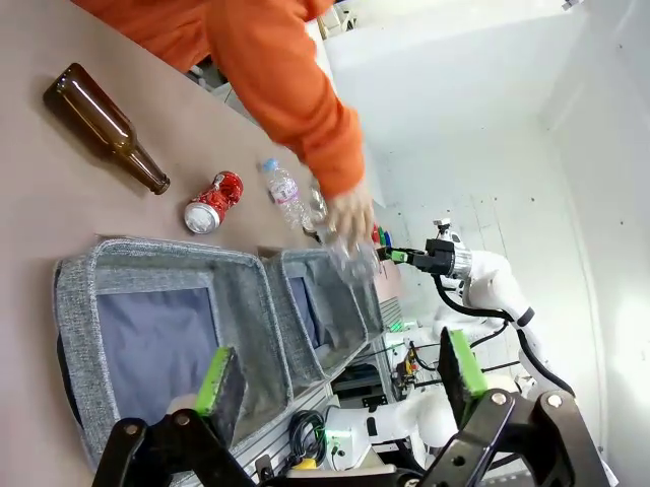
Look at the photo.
<question>does the point at (304,96) sit further than 0.2 m away from the lens
1. Yes
2. No</question>
<answer>1</answer>
<question>depth of the point at (483,230)
1. 1.55 m
2. 3.24 m</question>
<answer>2</answer>
<question>What's the depth of the point at (248,125) in this frame?
1. 0.54 m
2. 0.77 m</question>
<answer>2</answer>
<question>At what distance from the camera does the point at (572,197) appear?
1. 1.04 m
2. 1.70 m
3. 2.81 m
4. 0.63 m</question>
<answer>3</answer>
<question>Give me the depth of the point at (604,167).
1. 2.12 m
2. 1.16 m</question>
<answer>1</answer>
<question>Can you see whether the point at (388,188) or the point at (616,154) is farther from the camera?
1. the point at (388,188)
2. the point at (616,154)</question>
<answer>1</answer>
